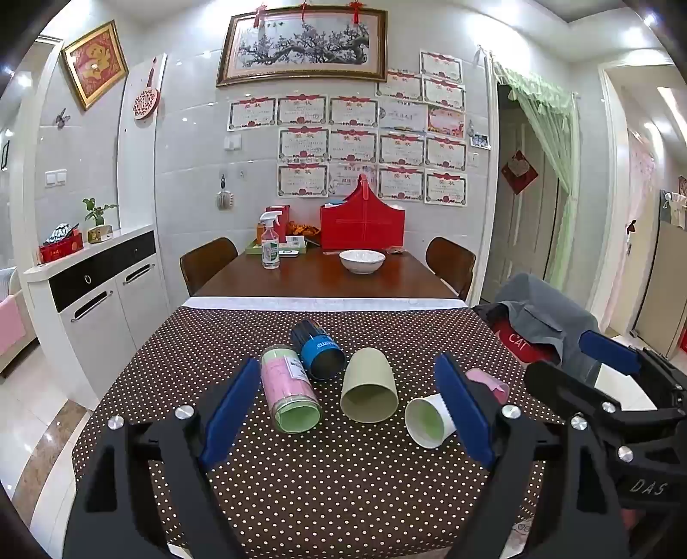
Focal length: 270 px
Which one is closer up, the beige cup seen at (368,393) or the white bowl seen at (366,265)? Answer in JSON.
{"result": "beige cup"}

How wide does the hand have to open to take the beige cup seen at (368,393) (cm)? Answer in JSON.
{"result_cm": 6.8}

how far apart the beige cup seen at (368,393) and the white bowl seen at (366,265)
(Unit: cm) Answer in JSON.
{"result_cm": 58.0}

